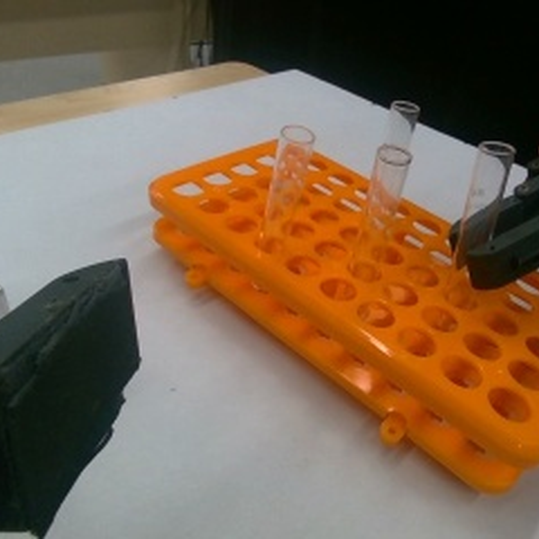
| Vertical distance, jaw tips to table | 5.2 in. |
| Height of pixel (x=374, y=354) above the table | 1.8 in. |
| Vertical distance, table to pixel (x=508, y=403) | 1.7 in. |
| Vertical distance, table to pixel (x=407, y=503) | 0.0 in. |
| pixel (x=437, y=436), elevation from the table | 0.9 in. |
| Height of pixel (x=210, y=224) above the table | 1.9 in. |
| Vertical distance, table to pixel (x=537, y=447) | 1.9 in. |
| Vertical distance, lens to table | 7.9 in. |
